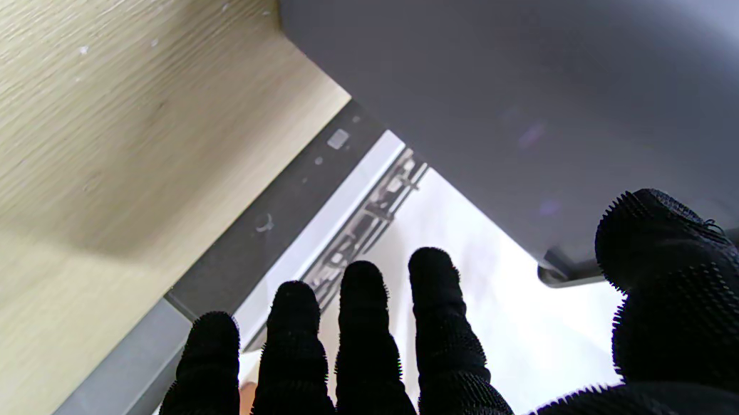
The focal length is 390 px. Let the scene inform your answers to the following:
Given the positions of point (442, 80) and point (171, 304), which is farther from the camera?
point (171, 304)

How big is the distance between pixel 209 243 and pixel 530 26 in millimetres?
391

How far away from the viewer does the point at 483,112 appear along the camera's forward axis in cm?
19.1

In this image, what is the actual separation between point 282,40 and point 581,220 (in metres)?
0.228

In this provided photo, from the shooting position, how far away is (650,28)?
117mm

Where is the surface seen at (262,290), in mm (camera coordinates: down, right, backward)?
(89, -115, -431)

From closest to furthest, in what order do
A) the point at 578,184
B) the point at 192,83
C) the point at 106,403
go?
the point at 578,184
the point at 192,83
the point at 106,403

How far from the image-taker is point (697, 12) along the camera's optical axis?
0.367 ft

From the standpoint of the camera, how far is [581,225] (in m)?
0.193

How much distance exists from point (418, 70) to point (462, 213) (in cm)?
28.5

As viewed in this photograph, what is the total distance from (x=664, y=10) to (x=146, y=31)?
0.672 ft

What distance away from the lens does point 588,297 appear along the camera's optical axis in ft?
1.389

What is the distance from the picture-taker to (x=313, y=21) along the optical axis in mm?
235

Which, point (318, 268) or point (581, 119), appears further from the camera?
point (318, 268)

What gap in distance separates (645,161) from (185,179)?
0.948ft

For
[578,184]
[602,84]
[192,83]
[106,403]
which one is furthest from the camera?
[106,403]

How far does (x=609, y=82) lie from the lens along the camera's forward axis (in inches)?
5.35

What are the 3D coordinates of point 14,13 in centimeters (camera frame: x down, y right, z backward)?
(-6.5, -11.8, -13.1)

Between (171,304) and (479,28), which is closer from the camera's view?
(479,28)

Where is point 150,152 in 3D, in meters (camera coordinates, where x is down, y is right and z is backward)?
(-0.033, -0.132, -0.241)

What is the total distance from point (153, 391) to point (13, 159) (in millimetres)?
318

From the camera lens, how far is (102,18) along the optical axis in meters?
0.157

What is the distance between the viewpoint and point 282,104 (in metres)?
0.349
